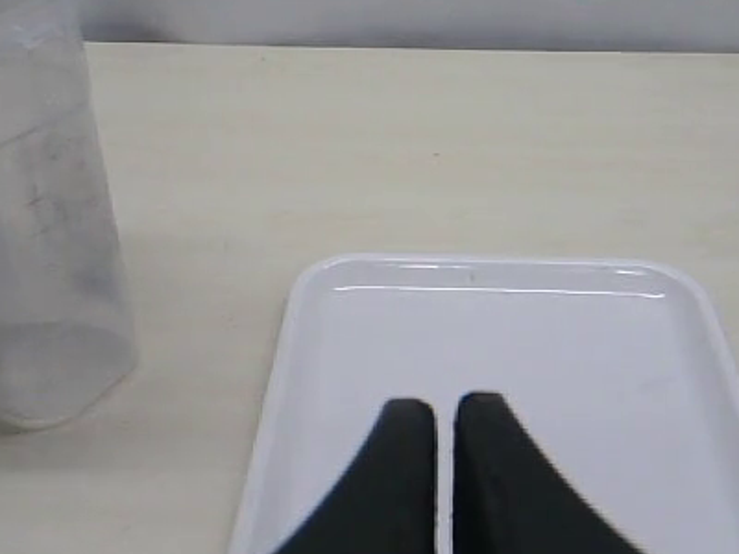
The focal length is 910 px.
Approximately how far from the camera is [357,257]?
454mm

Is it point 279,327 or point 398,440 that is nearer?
point 398,440

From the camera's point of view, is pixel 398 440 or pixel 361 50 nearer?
pixel 398 440

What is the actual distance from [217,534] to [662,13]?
1.747 feet

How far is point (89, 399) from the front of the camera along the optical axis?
38.5cm

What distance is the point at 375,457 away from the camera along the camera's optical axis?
96 millimetres

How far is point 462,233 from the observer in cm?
48.9

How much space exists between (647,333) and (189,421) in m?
0.209

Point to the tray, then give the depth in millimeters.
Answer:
[675,399], 385 millimeters

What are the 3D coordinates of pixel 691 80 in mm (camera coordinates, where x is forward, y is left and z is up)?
(643, -232, 141)

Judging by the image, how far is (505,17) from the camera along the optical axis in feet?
2.260

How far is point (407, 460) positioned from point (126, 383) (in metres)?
0.325

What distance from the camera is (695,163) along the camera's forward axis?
54.7 cm

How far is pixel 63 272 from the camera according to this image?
13.54 inches

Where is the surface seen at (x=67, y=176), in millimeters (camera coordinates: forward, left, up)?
(324, 105, 35)

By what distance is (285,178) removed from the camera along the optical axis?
21.17 inches

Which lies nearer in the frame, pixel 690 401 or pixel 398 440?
pixel 398 440

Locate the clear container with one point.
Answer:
[0, 196]

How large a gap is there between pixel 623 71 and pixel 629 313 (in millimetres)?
287
